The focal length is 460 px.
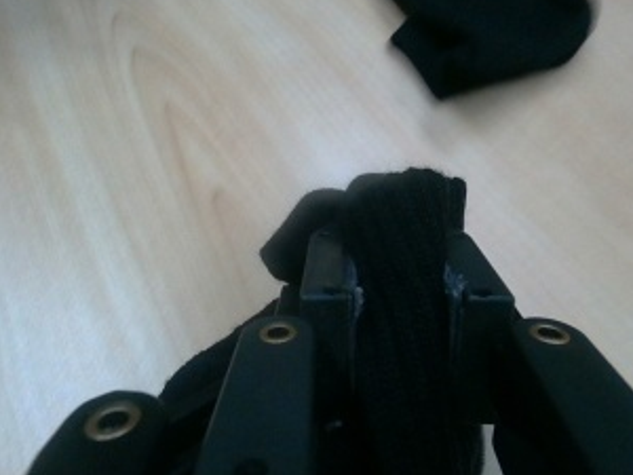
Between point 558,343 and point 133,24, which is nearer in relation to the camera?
point 558,343

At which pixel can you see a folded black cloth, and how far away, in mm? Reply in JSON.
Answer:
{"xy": [406, 307], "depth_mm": 80}

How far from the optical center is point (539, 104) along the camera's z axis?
206 mm

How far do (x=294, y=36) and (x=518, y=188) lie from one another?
0.410 ft

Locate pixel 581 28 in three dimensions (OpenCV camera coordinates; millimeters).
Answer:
(125, -99, 209)

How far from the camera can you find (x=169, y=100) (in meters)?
0.19

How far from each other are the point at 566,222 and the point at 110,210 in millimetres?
170

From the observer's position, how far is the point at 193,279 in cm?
15.3

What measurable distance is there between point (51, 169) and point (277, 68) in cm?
10.0

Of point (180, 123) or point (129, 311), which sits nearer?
point (129, 311)

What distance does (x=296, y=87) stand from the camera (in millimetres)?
202

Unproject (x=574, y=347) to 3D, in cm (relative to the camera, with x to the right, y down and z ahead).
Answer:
(3.8, 1.6, 6.6)

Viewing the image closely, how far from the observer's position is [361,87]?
20.4cm

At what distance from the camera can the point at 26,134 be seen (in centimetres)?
18.0

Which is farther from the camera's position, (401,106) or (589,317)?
(401,106)

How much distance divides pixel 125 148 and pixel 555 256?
0.548ft

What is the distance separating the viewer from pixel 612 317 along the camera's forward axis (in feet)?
0.50

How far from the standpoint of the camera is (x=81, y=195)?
0.17m
